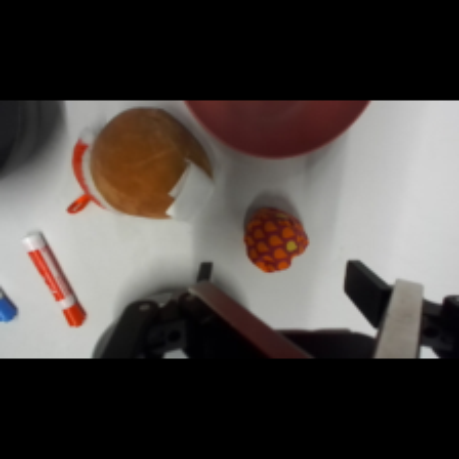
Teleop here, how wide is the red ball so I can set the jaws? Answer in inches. 2 inches
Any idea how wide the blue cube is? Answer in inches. blue cube not visible
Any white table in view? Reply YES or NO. YES
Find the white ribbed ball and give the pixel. white ribbed ball not visible
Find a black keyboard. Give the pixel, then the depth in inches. no black keyboard visible
